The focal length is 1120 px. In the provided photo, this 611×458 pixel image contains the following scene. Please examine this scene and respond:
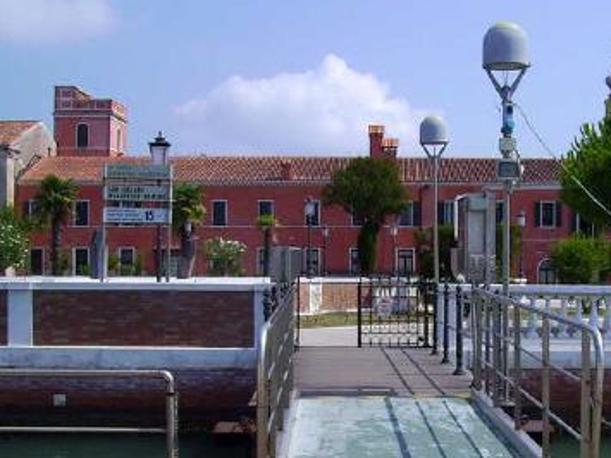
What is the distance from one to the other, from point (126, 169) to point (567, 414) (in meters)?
9.01

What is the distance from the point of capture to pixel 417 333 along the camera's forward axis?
68.3 feet

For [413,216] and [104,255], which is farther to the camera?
[413,216]

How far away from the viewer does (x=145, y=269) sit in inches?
2752

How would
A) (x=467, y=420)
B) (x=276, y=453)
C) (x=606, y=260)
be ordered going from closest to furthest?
1. (x=276, y=453)
2. (x=467, y=420)
3. (x=606, y=260)

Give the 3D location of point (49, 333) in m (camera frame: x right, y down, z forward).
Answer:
(-3.92, 1.60, 17.42)

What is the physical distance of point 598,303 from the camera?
54.5ft

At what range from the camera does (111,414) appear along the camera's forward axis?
56.6 feet

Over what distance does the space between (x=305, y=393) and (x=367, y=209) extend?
188ft

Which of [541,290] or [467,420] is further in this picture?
[541,290]

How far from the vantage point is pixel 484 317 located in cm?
1186

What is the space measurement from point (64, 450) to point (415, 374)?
5.50 meters

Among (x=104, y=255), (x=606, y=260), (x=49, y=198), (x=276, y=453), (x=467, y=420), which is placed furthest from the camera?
(x=49, y=198)

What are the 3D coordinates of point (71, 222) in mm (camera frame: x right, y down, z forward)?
(-15028, -372, 73169)

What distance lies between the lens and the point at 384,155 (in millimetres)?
71885

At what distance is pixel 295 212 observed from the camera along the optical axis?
73.0m

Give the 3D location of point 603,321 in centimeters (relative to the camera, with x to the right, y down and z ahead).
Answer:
(444, 137, 1637)

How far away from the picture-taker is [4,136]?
7322 cm

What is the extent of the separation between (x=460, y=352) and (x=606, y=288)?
9.79 ft

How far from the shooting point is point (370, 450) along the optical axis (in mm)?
9094

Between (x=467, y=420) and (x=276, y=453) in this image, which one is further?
(x=467, y=420)

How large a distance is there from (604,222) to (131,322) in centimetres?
2736

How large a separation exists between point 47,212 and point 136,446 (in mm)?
52349
